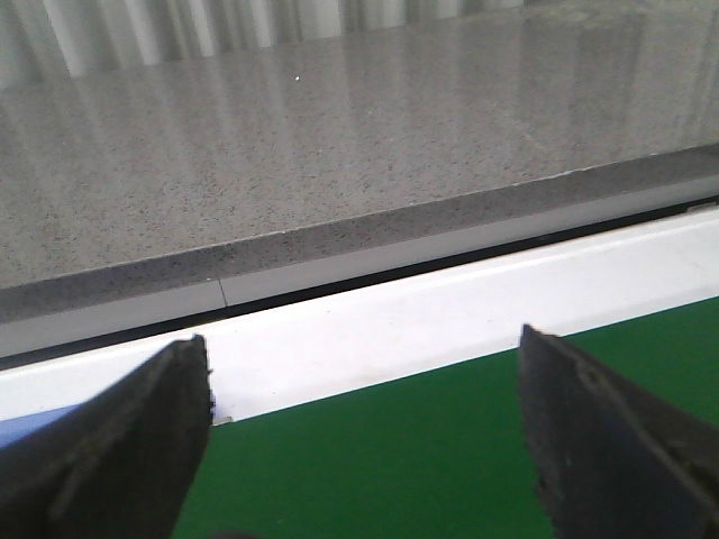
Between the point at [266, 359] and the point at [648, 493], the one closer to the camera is the point at [648, 493].
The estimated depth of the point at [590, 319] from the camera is 20.4 inches.
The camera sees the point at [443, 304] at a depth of 21.9 inches.
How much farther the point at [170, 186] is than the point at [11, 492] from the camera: 22.1 inches.
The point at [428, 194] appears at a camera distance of 22.1 inches.
